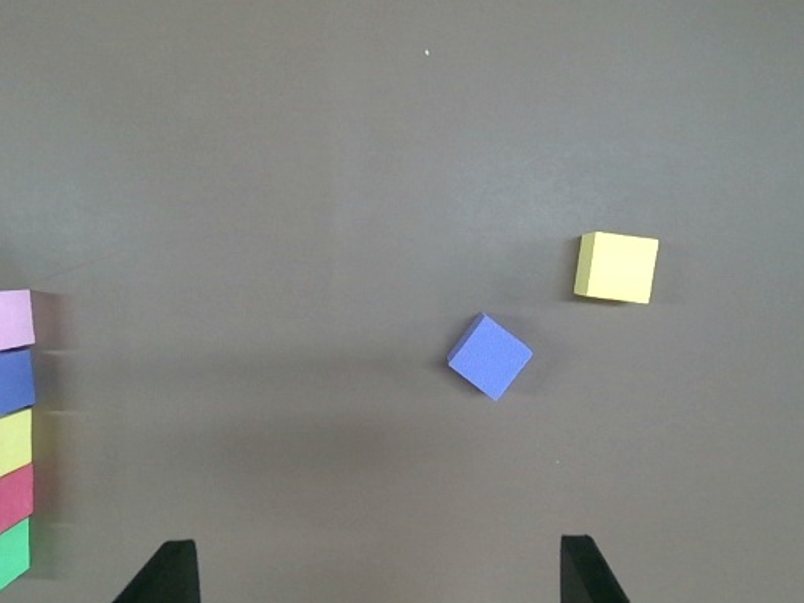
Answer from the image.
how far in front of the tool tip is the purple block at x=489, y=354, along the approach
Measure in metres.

0.431 m.

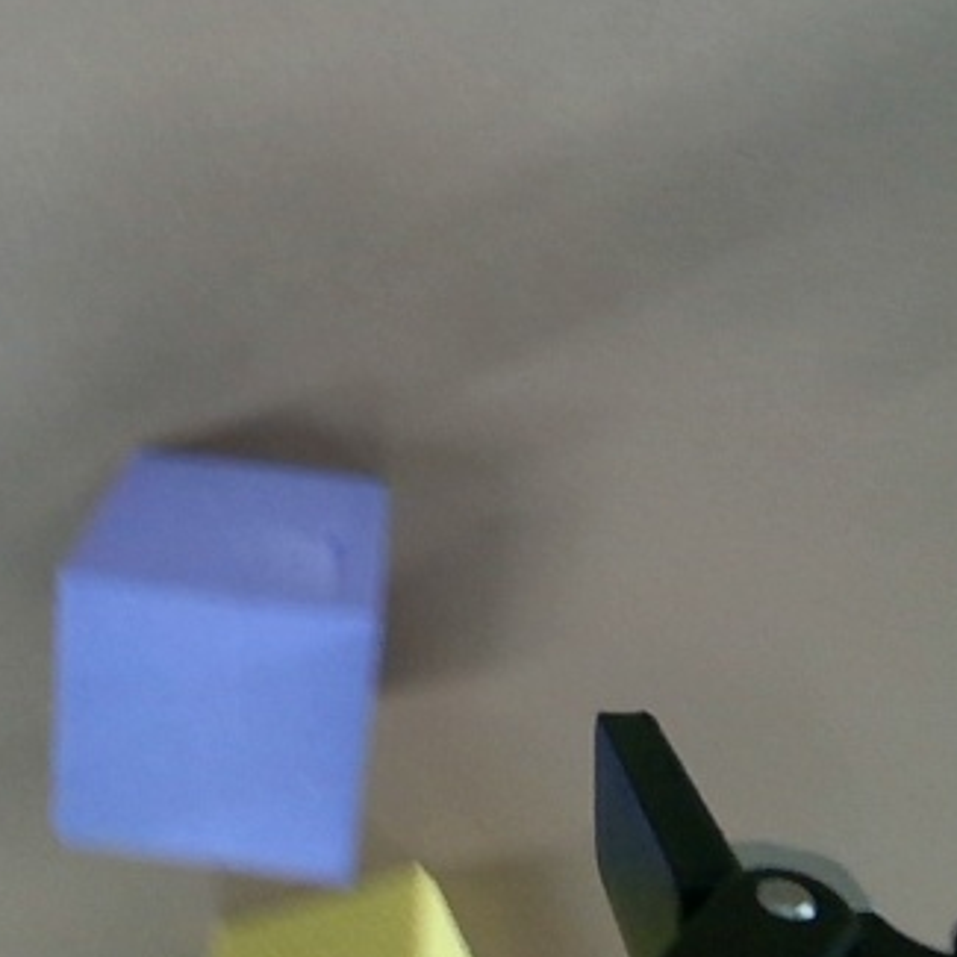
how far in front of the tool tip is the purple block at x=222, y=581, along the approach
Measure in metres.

0.053 m.

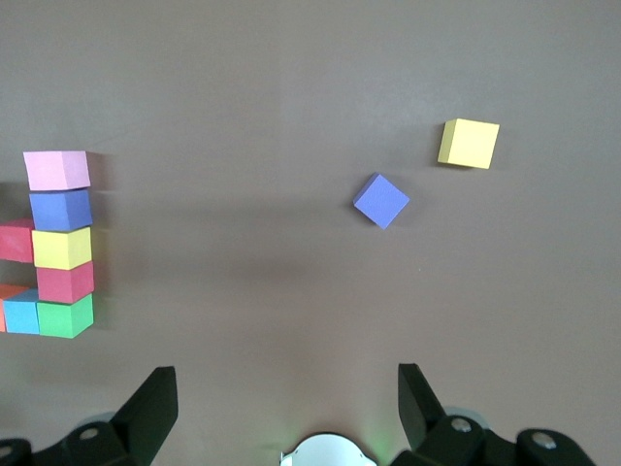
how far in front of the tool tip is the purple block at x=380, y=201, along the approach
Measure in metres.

0.405 m.

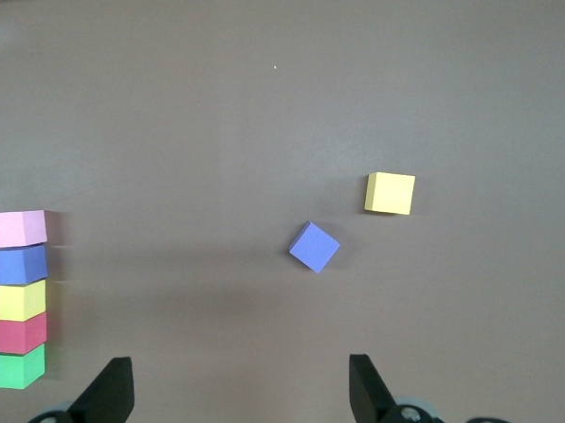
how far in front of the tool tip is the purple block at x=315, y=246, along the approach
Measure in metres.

0.431 m.

